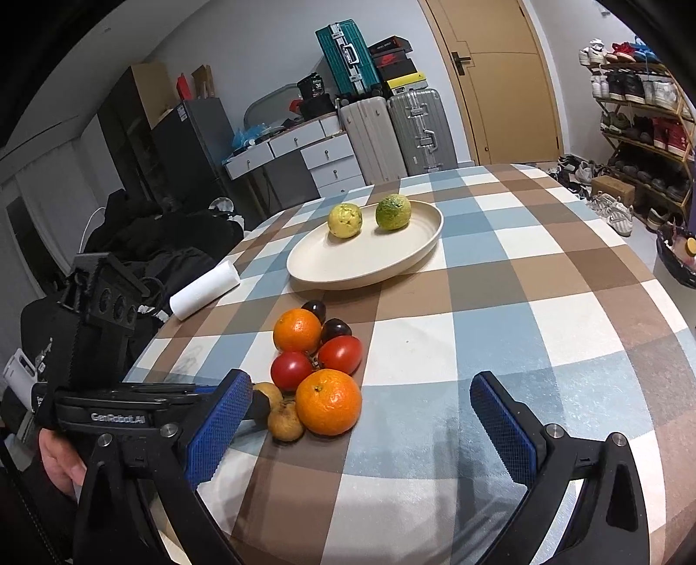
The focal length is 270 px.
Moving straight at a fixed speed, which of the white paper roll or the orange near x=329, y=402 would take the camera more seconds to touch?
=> The white paper roll.
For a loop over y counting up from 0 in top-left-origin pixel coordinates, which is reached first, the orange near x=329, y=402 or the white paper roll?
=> The white paper roll.
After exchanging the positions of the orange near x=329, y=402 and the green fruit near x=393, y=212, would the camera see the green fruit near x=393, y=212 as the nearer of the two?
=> Yes.
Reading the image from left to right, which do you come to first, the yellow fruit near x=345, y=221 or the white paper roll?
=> The white paper roll.
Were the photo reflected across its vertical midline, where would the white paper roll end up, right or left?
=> Right.
